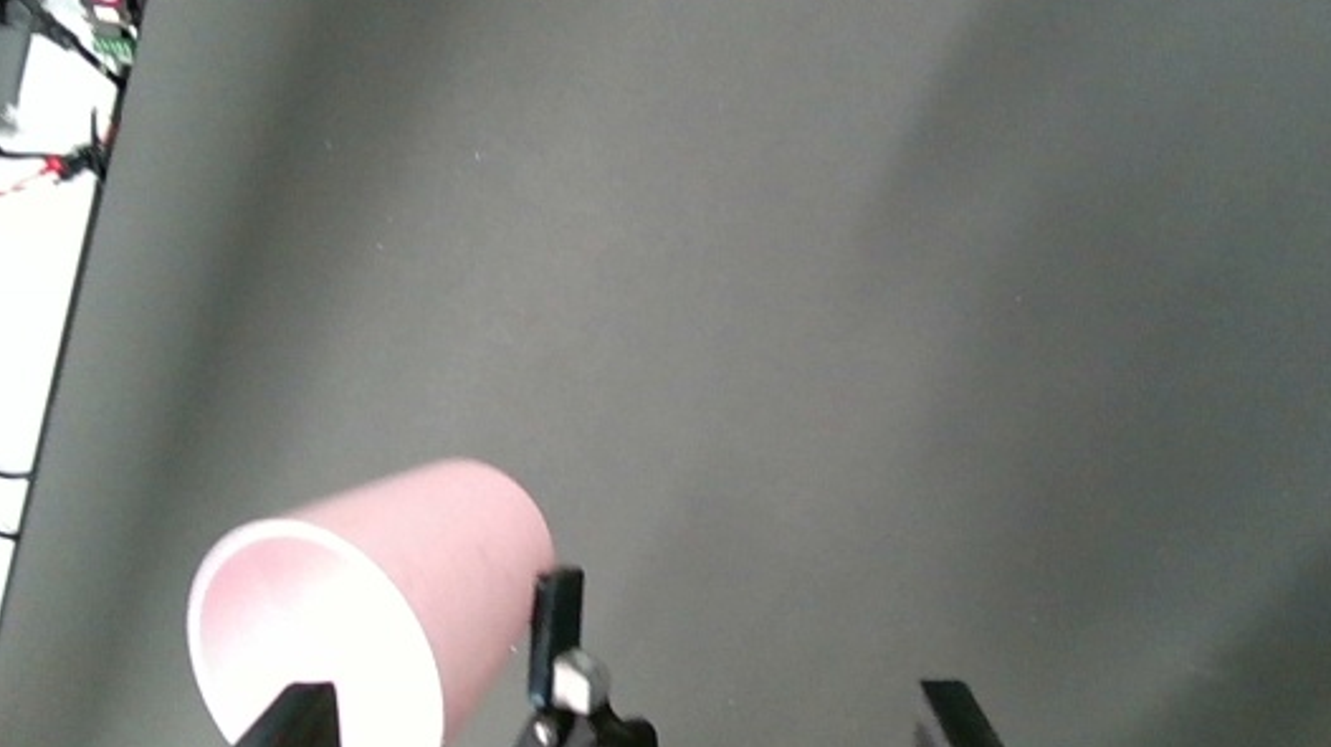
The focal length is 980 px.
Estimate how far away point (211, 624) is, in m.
0.26
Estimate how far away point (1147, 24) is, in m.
0.53
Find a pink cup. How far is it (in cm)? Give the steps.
Location: (390, 593)
Opposite edges: (244, 526), (487, 686)
Apparent size = sqrt((487 - 244)^2 + (686 - 526)^2) = 291 px
Physical size: about 7.3 cm
Distance = focal length * physical size / apparent size = 980 * 7.3 / 291 = 24.6 cm
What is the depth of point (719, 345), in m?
0.65
